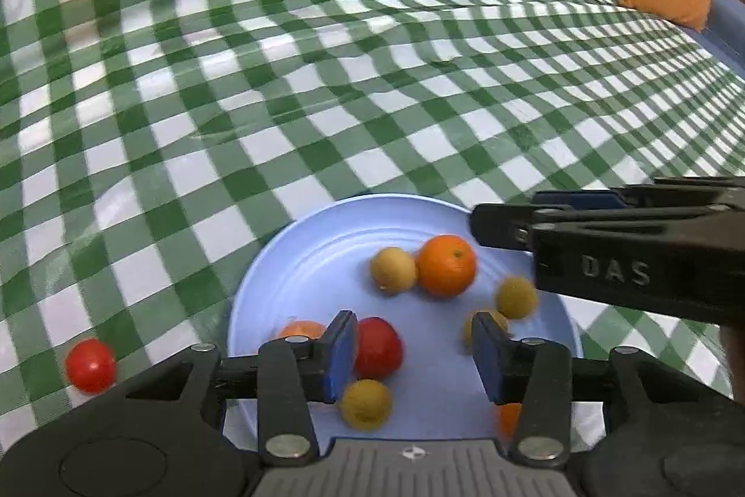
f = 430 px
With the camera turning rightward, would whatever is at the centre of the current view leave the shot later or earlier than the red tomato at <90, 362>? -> later
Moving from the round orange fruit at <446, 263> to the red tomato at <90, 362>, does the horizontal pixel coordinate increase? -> no
